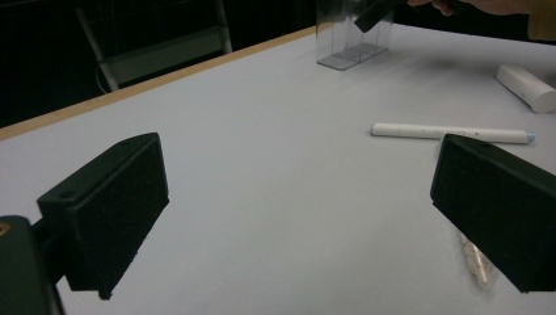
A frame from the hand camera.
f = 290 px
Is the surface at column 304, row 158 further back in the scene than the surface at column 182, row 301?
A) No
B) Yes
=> B) Yes
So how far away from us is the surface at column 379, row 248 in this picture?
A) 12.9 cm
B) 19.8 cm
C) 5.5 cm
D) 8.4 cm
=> B) 19.8 cm
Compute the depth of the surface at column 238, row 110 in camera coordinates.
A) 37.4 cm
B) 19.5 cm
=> A) 37.4 cm
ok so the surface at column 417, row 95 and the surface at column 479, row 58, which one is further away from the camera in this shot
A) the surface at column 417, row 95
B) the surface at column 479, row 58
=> B) the surface at column 479, row 58
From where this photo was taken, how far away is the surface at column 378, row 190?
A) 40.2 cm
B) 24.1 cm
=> B) 24.1 cm
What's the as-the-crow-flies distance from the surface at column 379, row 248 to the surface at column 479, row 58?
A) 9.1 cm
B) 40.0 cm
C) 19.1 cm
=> B) 40.0 cm
